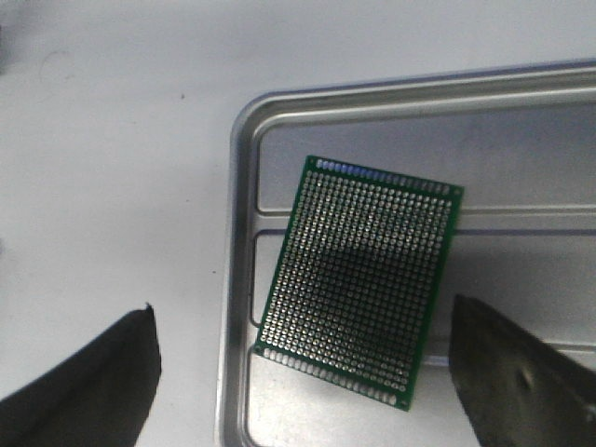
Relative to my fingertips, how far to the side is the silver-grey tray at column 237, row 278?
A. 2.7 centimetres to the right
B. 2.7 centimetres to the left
B
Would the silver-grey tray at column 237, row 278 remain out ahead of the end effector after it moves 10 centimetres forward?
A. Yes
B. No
B
